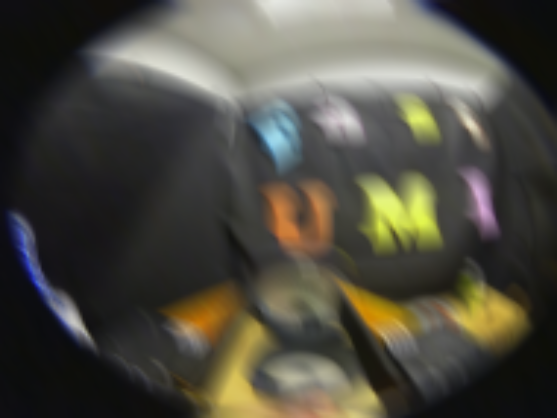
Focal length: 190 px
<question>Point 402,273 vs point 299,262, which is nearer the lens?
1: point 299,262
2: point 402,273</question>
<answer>1</answer>
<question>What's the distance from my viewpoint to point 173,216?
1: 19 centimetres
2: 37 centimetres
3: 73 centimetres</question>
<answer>3</answer>
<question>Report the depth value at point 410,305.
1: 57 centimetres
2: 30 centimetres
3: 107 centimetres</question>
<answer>1</answer>
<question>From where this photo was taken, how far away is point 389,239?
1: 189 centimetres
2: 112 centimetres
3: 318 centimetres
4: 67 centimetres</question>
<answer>4</answer>
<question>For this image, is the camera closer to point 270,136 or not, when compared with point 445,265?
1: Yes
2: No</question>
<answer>2</answer>
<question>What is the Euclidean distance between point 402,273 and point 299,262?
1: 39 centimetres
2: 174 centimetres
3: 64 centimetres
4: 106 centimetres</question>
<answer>3</answer>
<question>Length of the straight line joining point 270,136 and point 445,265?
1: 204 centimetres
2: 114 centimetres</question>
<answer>2</answer>
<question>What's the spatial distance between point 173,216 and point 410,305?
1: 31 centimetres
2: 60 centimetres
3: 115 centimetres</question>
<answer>3</answer>
